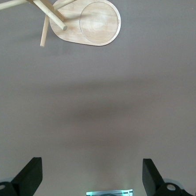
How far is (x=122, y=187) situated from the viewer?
70.3cm

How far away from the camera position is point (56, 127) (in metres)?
0.626

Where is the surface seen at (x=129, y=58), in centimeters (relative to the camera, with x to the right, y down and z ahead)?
(10.3, -13.0, 55.5)

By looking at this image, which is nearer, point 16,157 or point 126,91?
point 126,91

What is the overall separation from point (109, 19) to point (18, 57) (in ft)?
1.037

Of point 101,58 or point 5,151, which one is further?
point 5,151

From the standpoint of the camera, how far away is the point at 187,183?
0.696 metres

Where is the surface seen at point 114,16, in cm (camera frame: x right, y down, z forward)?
(5.0, -24.9, 51.6)

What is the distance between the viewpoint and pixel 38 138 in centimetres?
63.9

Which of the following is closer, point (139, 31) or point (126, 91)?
point (139, 31)

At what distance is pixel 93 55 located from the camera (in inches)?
21.80

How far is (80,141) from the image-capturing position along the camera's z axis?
0.642 metres

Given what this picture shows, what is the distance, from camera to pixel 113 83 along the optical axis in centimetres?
58.0

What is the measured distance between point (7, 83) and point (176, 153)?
0.671m

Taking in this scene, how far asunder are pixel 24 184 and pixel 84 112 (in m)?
0.491

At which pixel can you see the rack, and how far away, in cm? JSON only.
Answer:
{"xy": [89, 22], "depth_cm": 52.1}

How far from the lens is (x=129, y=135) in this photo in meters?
0.635

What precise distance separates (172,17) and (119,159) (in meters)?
0.534
